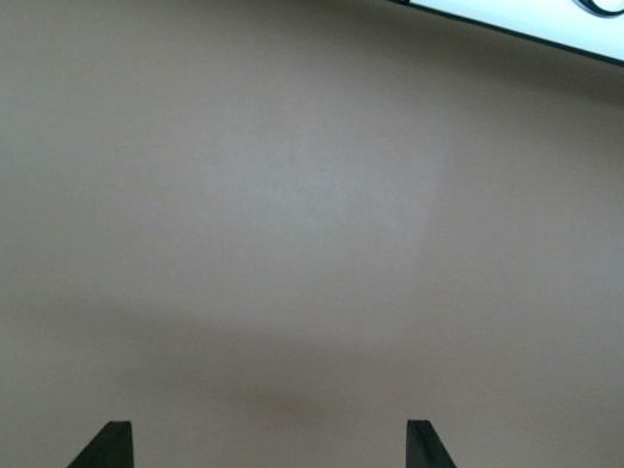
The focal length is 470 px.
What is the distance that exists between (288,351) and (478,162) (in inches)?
13.91

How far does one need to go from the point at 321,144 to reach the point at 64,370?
43.5 centimetres

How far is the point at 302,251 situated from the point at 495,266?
0.849ft

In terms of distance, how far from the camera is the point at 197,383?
1.906ft

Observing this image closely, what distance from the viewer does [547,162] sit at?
0.634 m

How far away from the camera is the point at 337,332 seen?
0.600m

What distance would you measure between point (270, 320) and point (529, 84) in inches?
18.37

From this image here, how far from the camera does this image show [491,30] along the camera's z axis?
0.632 meters

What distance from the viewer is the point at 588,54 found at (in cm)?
64.7

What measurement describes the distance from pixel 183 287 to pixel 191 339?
66 millimetres

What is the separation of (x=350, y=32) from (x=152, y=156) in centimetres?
29.9

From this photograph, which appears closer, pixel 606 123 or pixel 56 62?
pixel 56 62

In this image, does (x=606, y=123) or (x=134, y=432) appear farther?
(x=606, y=123)

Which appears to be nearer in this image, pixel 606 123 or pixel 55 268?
pixel 55 268

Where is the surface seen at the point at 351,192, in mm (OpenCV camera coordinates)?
(51, -54, 606)

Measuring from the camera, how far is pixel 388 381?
606 mm

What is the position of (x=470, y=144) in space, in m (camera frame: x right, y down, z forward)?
(0.209, -0.118, 0.623)

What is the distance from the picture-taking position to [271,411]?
0.589 m

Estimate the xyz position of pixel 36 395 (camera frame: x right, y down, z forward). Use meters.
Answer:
(-0.346, 0.203, 0.561)

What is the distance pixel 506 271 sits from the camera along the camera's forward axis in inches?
24.59

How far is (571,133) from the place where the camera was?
0.638 metres
